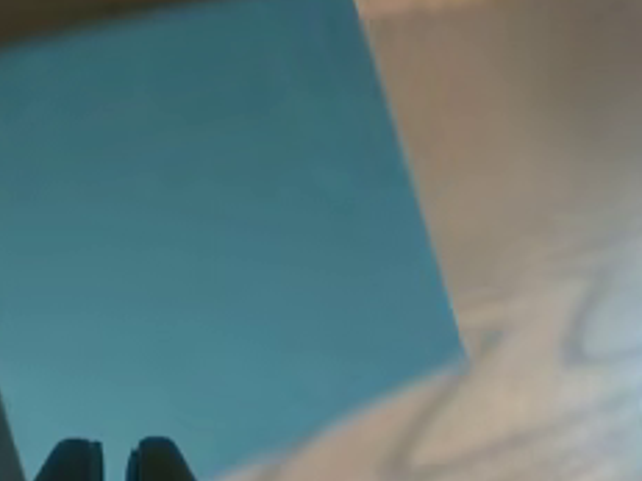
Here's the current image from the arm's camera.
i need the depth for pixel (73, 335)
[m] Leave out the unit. 0.323
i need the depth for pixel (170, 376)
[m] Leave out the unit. 0.344
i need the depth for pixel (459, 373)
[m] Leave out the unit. 0.530
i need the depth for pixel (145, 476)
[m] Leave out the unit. 0.083
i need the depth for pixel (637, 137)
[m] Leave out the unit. 0.621
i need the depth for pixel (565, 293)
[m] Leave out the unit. 0.577
